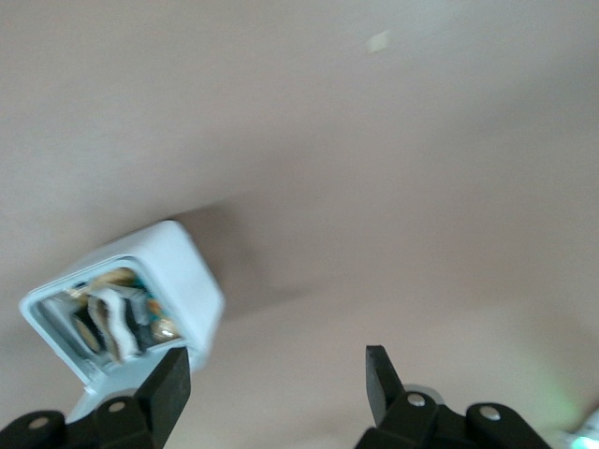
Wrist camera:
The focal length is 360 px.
Straight-line distance, the surface at (572, 350) to the open bin at pixel (122, 309)? (in centimetres)
60.5
Straight-line distance, the surface at (264, 119) to the surface at (250, 32)? (in centimetres)
8.9
Straight-line distance, the surface at (235, 122) to the surface at (309, 248)? (in centimetres)
18.1
Straight-line distance, the surface at (284, 143) to the surface at (544, 212)? (in centimetres)
32.8
I'd like the distance from the camera to the open bin at pixel (122, 309). (in centimetres)
37.9
